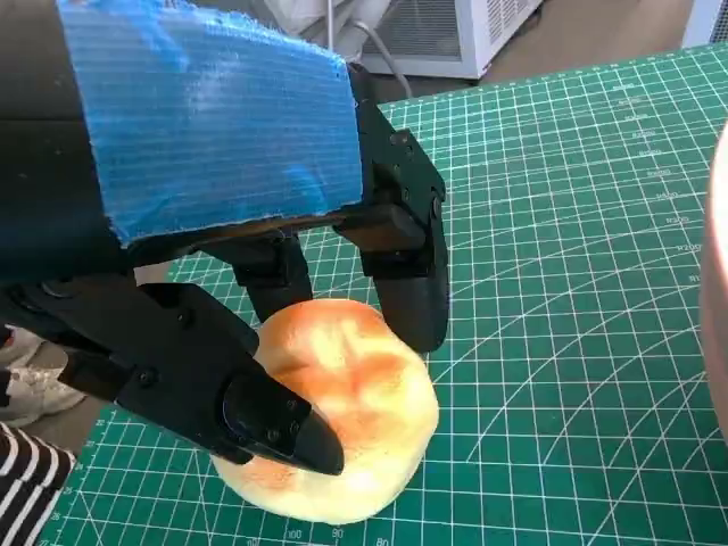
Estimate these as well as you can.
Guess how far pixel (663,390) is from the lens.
15.0cm.

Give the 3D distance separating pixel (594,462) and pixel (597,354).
Close to 4.0cm.

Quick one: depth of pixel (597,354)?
Looks like 16.4cm.

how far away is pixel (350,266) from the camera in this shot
22.5cm, roughly.

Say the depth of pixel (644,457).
That's 14.0cm.

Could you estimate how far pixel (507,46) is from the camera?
I'd say 149.6cm.

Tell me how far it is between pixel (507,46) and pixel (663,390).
Close to 162.1cm.

